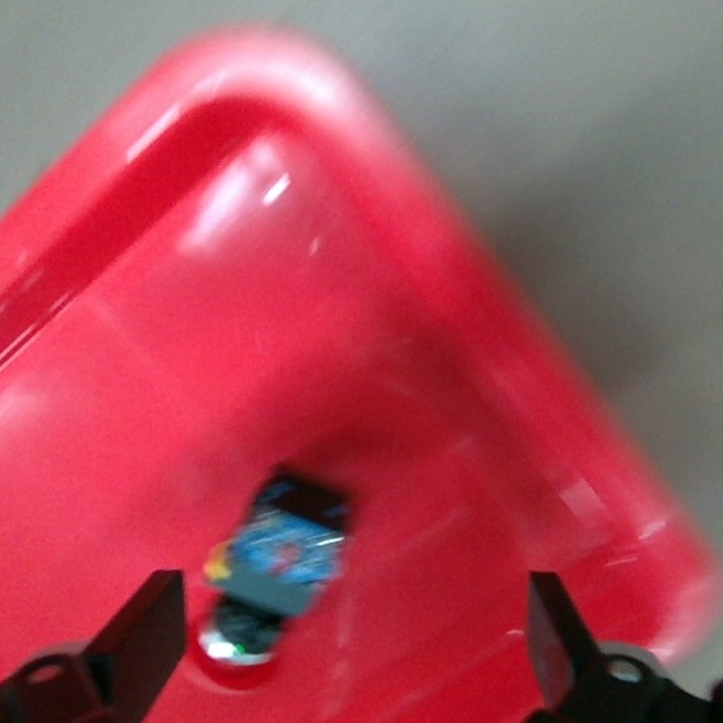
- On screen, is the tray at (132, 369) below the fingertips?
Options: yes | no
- no
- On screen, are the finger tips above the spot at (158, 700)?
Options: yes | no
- yes
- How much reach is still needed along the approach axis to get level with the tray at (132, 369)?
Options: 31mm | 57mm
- 57mm
